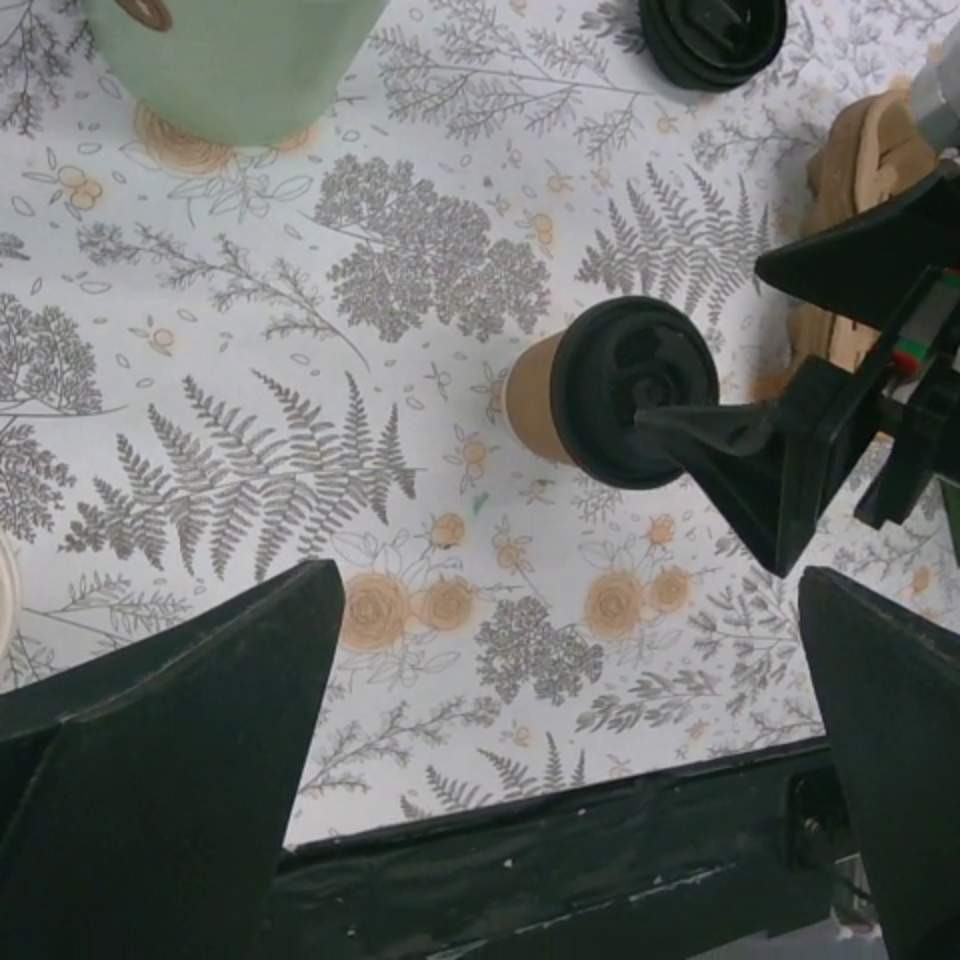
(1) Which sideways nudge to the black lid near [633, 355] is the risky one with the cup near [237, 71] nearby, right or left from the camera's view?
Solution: left
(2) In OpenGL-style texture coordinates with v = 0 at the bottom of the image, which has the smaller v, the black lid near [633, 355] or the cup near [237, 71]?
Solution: the black lid
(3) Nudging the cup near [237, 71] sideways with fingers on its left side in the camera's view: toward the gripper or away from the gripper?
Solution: toward the gripper
